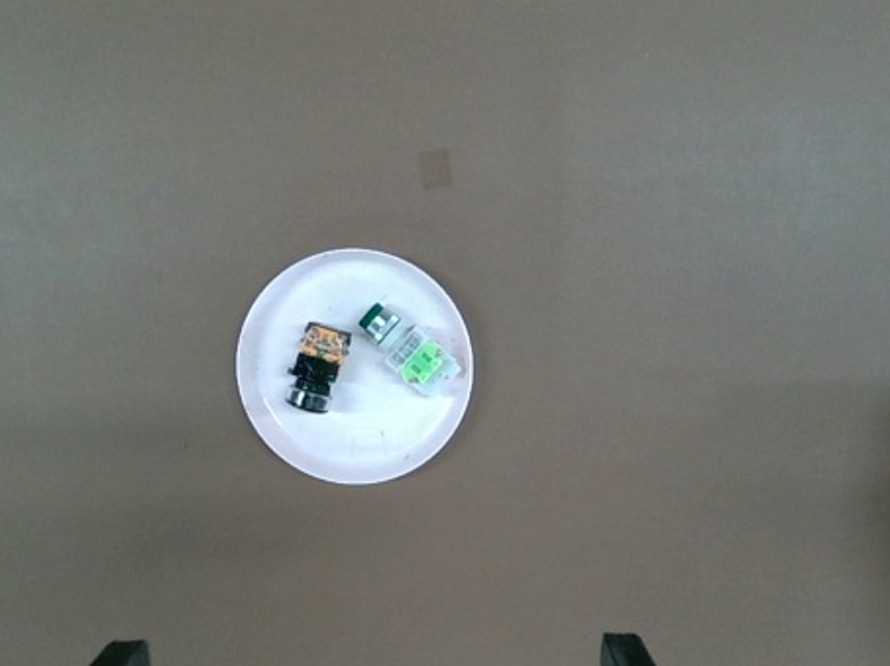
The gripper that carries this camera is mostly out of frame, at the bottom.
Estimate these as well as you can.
The lateral offset of the orange switch @ (313, 366) from the gripper fingertips is 78 mm left.
In the pointing direction, the distance still to close between the jaws and the orange switch @ (313, 366) is 423 mm.
Measured in the wrist cam image, the orange switch @ (313, 366)'s vertical distance from the end effector's aim line is 25 mm up.
